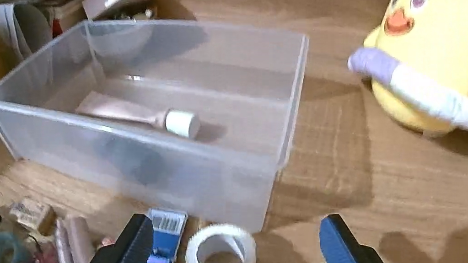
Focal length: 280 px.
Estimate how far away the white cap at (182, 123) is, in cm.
23.2
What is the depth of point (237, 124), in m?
0.257
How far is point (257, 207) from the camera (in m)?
0.160
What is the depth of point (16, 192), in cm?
19.9
